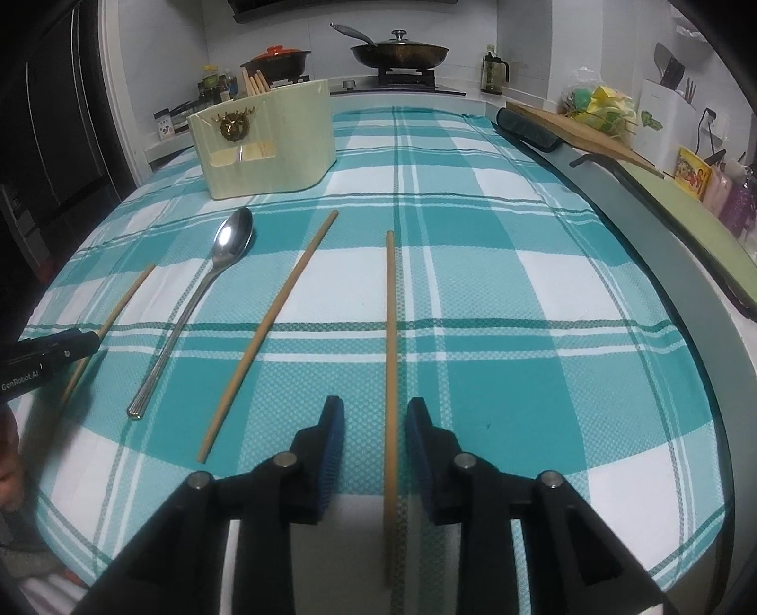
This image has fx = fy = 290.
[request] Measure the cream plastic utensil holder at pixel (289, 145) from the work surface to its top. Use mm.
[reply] approximately 115 millimeters
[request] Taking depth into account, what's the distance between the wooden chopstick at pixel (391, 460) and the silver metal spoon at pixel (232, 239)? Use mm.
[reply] approximately 212 millimeters
